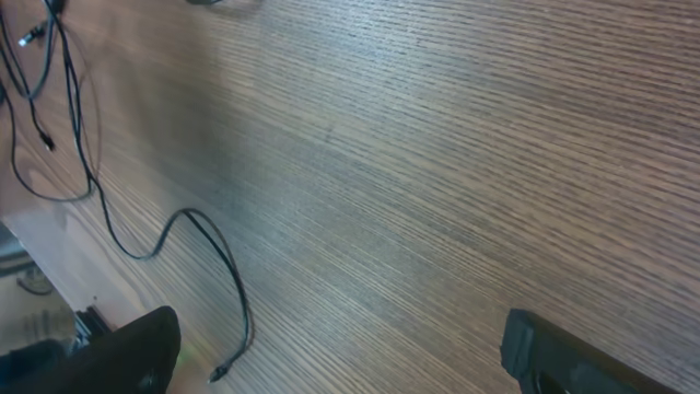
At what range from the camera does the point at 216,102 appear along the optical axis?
24.5 cm

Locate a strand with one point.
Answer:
[208,235]

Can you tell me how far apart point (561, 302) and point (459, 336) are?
5.1 centimetres

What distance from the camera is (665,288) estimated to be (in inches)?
4.90

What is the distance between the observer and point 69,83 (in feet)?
1.24

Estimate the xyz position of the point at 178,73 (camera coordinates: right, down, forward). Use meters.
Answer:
(-0.125, -0.091, 0.263)

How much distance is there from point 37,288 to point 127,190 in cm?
251.2

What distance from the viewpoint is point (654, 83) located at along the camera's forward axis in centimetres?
11.6

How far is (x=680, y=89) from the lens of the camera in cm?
11.3

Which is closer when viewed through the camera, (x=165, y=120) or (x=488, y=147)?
(x=488, y=147)

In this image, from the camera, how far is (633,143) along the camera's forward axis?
0.12 m

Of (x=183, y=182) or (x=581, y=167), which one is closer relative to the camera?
(x=581, y=167)

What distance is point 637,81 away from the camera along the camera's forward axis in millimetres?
118

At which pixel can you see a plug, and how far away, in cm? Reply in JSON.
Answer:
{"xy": [219, 373], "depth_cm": 31.2}

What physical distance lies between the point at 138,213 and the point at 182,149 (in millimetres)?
112

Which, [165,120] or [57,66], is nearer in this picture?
[165,120]

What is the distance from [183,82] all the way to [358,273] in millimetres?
191

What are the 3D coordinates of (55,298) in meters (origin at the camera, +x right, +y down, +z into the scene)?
(-1.851, 0.649, 2.231)

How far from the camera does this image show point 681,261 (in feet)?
0.40
